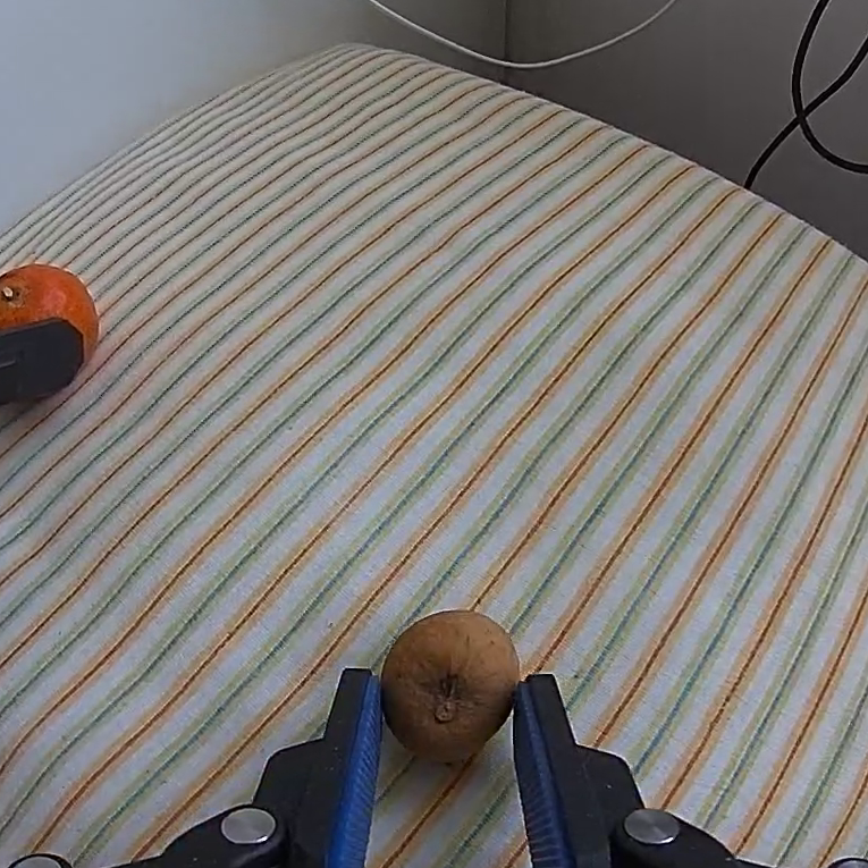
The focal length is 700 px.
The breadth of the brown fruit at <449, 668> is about 27mm.
